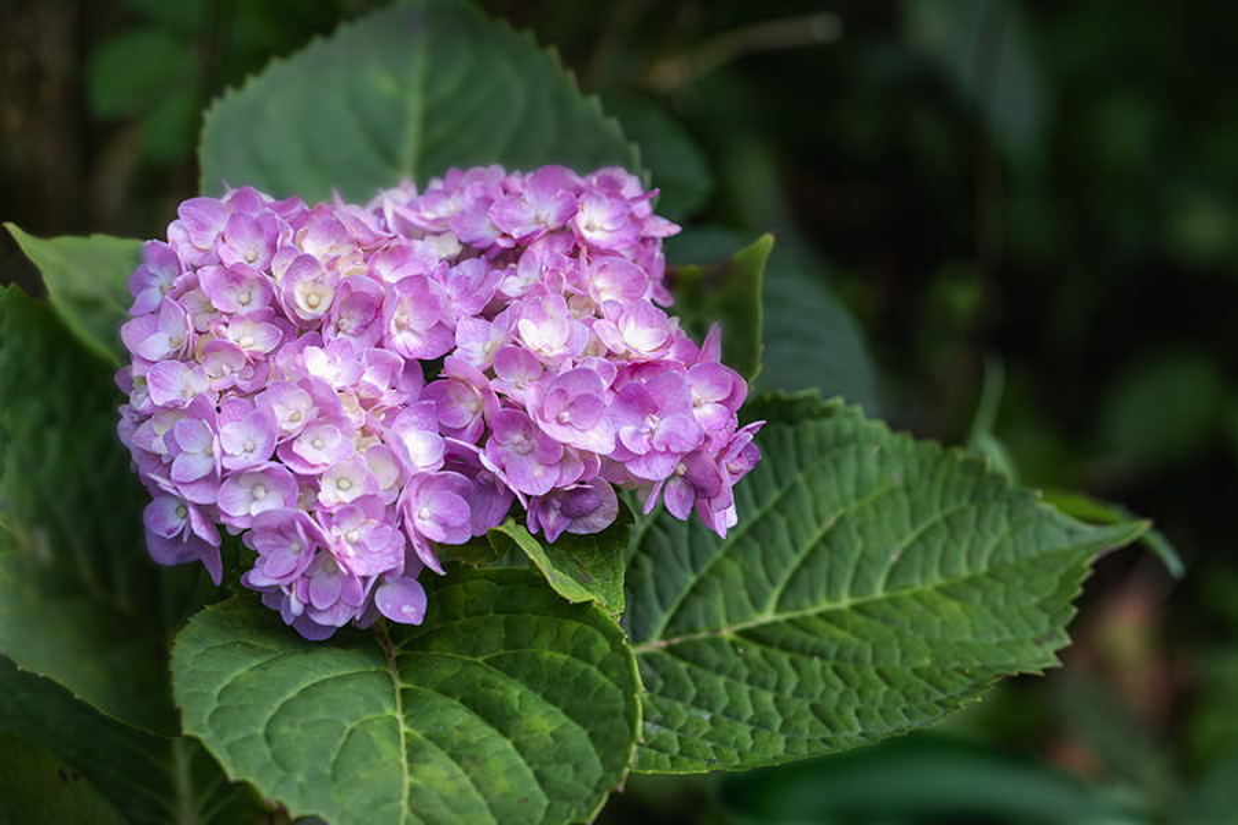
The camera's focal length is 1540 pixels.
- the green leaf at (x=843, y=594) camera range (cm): 38.7
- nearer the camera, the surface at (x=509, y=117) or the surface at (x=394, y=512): surface at (x=394, y=512)
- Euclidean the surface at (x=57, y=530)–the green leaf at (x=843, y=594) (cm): 19.4
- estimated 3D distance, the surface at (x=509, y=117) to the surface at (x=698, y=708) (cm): 18.7
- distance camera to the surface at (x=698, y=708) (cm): 36.1
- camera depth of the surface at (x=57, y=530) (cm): 37.6
